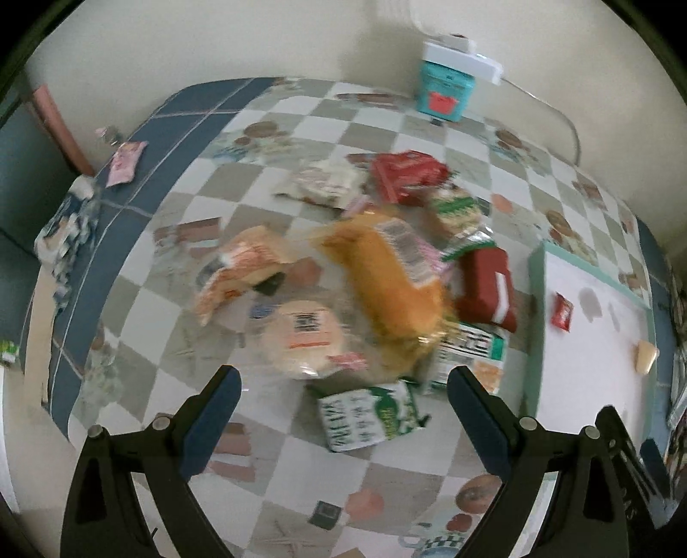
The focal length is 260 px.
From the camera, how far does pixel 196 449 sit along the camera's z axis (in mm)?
62

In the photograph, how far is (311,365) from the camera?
15.7 cm

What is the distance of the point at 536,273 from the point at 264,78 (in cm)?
55.3

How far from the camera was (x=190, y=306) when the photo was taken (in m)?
0.211

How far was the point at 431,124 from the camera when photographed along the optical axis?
0.312 metres

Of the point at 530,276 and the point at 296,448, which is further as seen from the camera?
the point at 530,276

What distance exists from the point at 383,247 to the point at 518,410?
18.8 centimetres

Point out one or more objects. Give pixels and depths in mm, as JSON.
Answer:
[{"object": "heaped snack packets", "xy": [386, 283], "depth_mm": 151}]

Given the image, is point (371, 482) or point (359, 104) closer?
point (371, 482)

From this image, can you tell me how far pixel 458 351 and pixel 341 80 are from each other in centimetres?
46.6

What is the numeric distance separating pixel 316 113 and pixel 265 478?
43.1cm

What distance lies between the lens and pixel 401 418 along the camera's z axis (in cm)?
16.0

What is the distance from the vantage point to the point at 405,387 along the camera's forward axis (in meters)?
0.169

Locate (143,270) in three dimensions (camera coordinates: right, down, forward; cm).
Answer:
(-21.2, -2.6, 22.3)

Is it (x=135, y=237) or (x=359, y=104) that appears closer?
(x=135, y=237)

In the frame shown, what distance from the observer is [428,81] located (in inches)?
10.48

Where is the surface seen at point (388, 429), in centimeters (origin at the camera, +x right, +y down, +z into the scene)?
(3.1, 8.9, 15.7)

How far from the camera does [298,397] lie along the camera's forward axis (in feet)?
0.615
